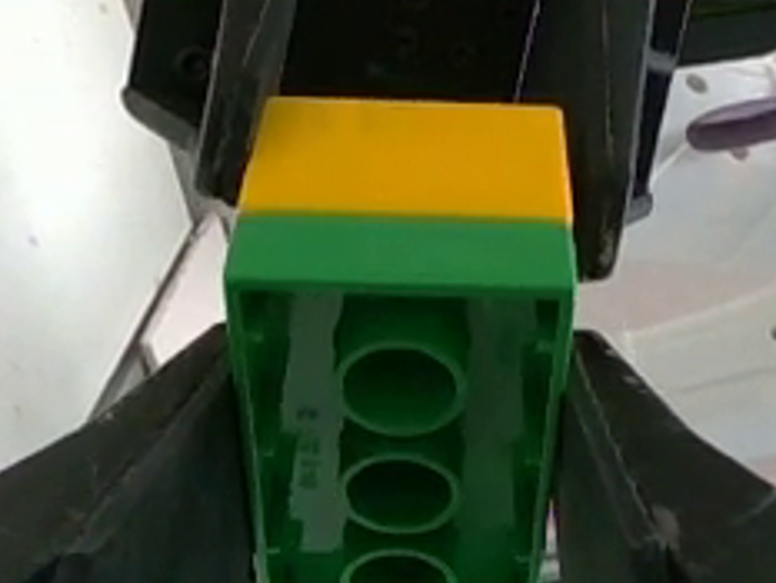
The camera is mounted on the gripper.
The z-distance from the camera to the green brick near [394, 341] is 12.4 cm.
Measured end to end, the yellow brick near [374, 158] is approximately 3.1 cm.
